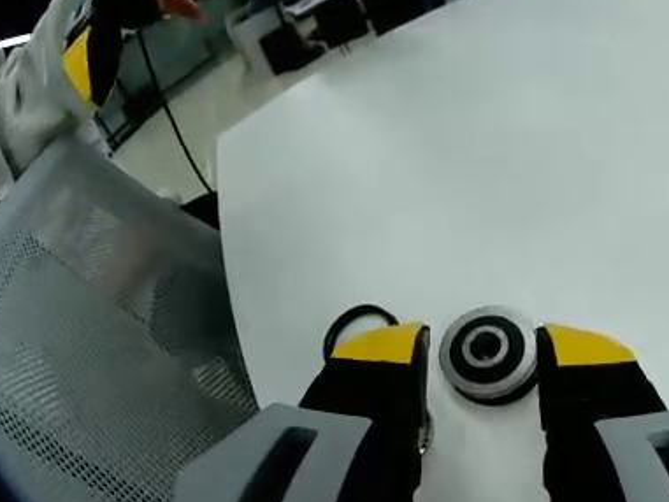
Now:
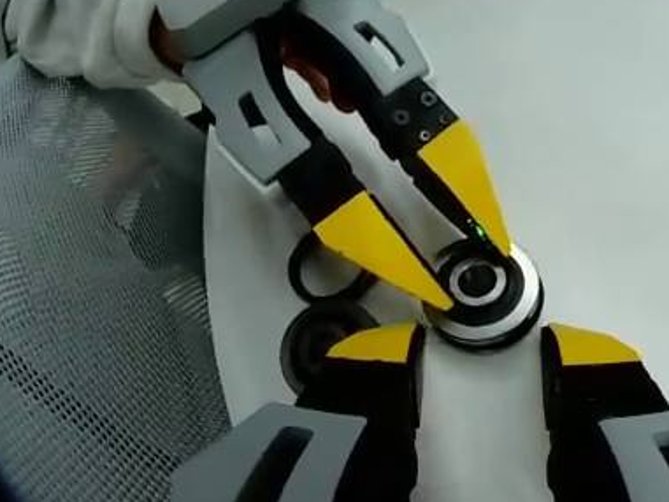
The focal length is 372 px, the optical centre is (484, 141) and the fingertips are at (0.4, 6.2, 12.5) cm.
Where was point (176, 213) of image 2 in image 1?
[194, 305]
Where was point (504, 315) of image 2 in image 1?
[508, 373]
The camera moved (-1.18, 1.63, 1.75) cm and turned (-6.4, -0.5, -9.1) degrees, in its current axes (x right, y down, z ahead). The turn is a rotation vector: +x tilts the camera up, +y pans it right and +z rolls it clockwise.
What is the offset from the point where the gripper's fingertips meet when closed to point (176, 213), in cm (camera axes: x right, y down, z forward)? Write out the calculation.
In image 1: (194, 305)
Lens distortion: too large to triangulate
Depth by eye ≈ 18.4 cm
Right of the camera ≈ -20.8 cm
Down from the camera ≈ 4.9 cm
Offset = (right, down, depth) - fingertips = (-20.8, 4.9, 18.4) - (0.4, 6.2, 12.5) = (-21.2, -1.3, 5.9) cm
If I closed now, would that point be between the fingertips? no
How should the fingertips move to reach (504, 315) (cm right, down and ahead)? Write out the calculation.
In image 1: (508, 373)
Lens distortion: too large to triangulate
Depth by eye ≈ 11.2 cm
Right of the camera ≈ 0.7 cm
Down from the camera ≈ 5.7 cm
Offset = (right, down, depth) - fingertips = (0.7, 5.7, 11.2) - (0.4, 6.2, 12.5) = (0.3, -0.5, -1.3) cm
If I closed now, would that point be between the fingertips? yes
